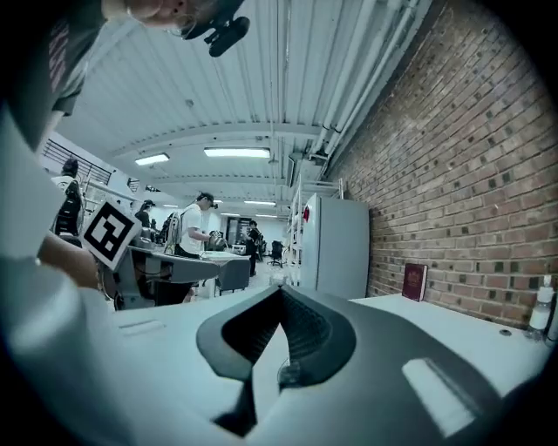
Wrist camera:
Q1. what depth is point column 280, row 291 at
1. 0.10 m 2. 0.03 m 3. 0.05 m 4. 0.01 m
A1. 1.

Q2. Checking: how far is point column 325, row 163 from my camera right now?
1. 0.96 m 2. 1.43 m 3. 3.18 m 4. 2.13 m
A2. 4.

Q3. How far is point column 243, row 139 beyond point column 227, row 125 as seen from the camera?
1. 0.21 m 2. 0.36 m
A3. 2.

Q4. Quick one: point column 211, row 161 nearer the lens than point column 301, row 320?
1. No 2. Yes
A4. 1.

